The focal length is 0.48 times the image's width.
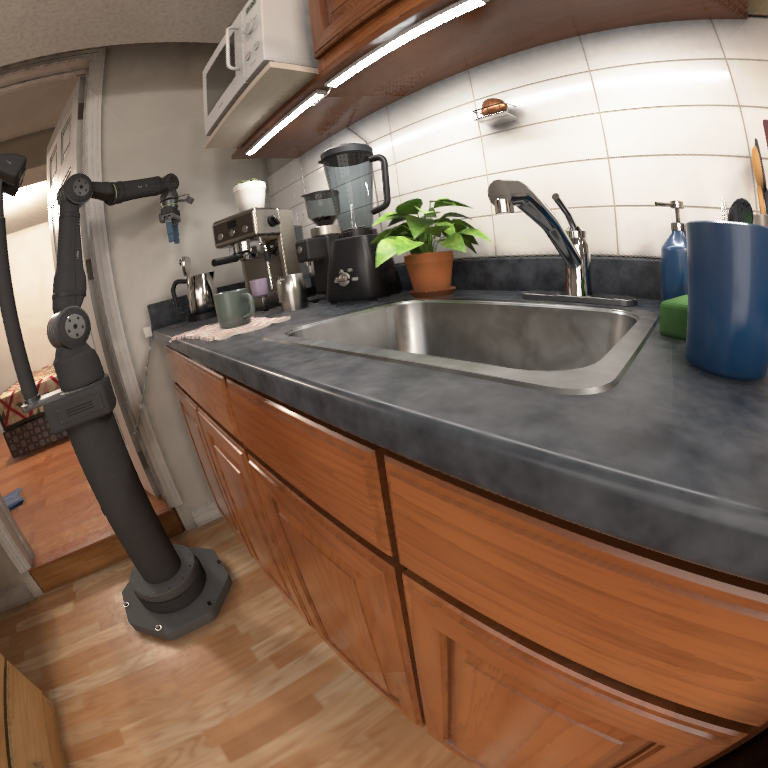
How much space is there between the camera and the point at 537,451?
0.170 metres

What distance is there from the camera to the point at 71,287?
74.0 cm

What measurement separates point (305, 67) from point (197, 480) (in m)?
1.597

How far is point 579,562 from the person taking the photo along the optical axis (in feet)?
0.554

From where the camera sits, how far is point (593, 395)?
21.7 centimetres

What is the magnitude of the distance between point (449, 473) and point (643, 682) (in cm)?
21.1

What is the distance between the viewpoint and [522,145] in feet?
2.112

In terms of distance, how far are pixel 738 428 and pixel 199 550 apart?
163.0cm

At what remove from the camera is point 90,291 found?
1143 mm

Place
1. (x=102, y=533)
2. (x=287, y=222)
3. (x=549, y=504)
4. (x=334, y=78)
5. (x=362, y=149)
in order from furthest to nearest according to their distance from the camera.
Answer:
1. (x=102, y=533)
2. (x=287, y=222)
3. (x=362, y=149)
4. (x=334, y=78)
5. (x=549, y=504)

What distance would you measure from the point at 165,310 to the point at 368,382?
1.322 metres

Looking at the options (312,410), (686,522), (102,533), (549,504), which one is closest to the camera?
(686,522)

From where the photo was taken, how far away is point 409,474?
269mm

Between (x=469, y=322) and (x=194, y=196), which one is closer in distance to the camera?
(x=469, y=322)

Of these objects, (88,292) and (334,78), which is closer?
(334,78)

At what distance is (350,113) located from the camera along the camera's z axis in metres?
0.876

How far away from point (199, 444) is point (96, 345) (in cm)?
76.4

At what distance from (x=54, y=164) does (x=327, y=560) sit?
230.6cm

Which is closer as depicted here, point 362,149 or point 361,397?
point 361,397

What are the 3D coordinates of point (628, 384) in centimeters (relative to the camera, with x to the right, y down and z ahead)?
(17.6, 0.0, 22.5)

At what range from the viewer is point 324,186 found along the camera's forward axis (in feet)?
3.855

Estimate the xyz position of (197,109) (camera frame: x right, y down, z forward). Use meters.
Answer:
(-0.811, -1.194, 1.138)

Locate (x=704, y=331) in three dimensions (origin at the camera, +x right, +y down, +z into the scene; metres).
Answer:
(0.252, -0.041, 0.209)
